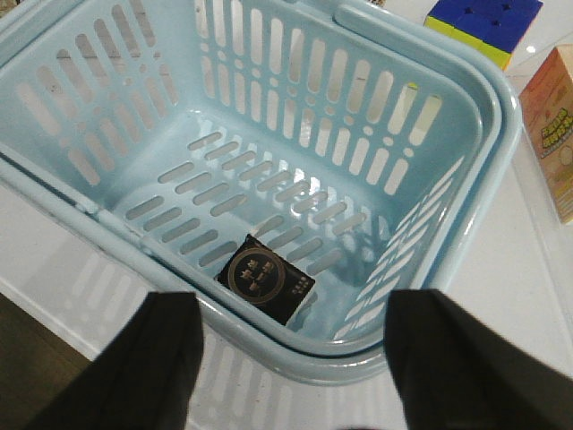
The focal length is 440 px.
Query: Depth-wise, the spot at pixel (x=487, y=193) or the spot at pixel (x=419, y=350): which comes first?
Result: spot at pixel (x=419, y=350)
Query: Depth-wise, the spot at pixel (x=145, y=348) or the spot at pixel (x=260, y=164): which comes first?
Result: spot at pixel (x=145, y=348)
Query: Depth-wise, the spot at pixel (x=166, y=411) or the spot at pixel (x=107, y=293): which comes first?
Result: spot at pixel (x=166, y=411)
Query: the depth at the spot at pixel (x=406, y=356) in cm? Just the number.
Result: 9.8
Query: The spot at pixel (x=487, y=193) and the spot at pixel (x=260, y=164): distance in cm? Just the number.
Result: 25.6
